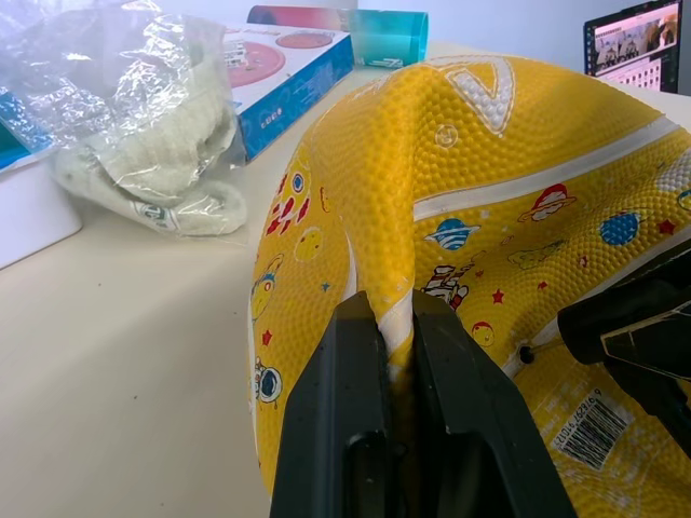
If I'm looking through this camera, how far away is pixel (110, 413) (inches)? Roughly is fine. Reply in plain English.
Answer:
By my estimate, pixel (110, 413) is 8 inches from the camera.
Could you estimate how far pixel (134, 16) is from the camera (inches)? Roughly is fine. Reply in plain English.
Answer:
Pixel (134, 16) lies at roughly 11 inches from the camera.
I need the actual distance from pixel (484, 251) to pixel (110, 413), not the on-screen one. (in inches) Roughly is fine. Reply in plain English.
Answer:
The distance from pixel (484, 251) to pixel (110, 413) is 7 inches.
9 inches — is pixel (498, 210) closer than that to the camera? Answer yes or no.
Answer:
Yes.
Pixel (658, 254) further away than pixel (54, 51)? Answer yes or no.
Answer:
No.
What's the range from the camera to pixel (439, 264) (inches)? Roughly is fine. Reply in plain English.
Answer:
Seen from the camera, pixel (439, 264) lies at a depth of 5 inches.
